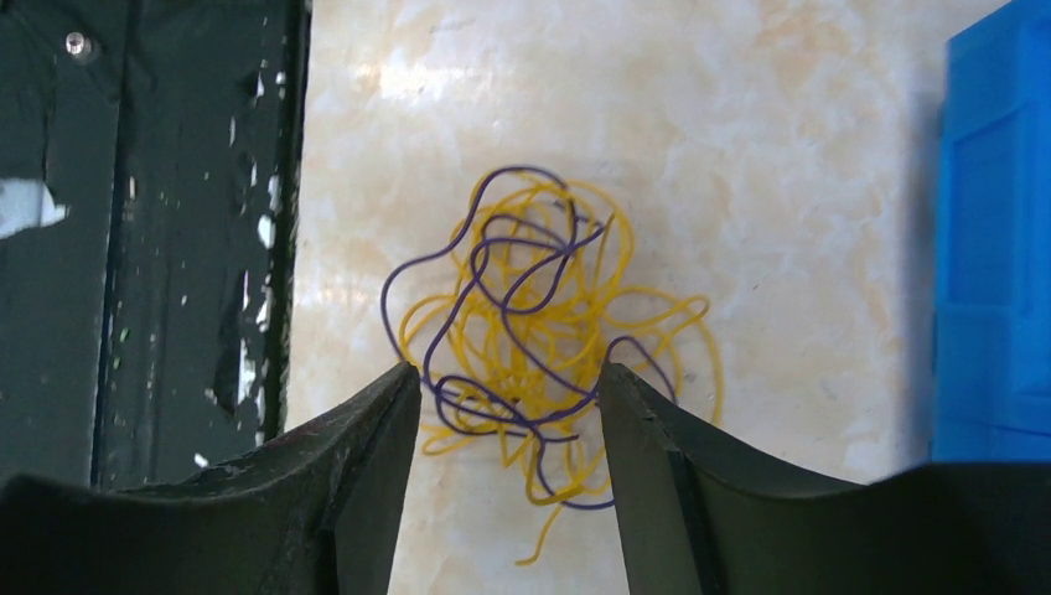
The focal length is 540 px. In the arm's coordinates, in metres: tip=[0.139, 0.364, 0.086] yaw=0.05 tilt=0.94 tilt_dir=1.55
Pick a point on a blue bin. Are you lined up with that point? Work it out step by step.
Blue bin: pixel (994, 185)
Spot straight below the gripper: (498, 363)
Gap right in the image ≈ 0.179 m
Gap up in the image ≈ 0.066 m
Image right, in the arm's axes = (cos(yaw), sin(yaw)) = (cos(0.05), sin(0.05)) = (0.999, 0.050)
Image up, in the arm's axes = (-sin(yaw), cos(yaw)) = (-0.050, 0.999)
Move = gap right · image right + gap up · image up = 0.179 · (0.999, 0.050) + 0.066 · (-0.050, 0.999) = (0.176, 0.075) m
Target = tip + move = (0.139, 0.364) + (0.176, 0.075) = (0.315, 0.439) m
Distance to move = √(0.176² + 0.075²) = 0.191 m
Lined up (within 0.02 m)? 0.191 ≥ 0.02, so no
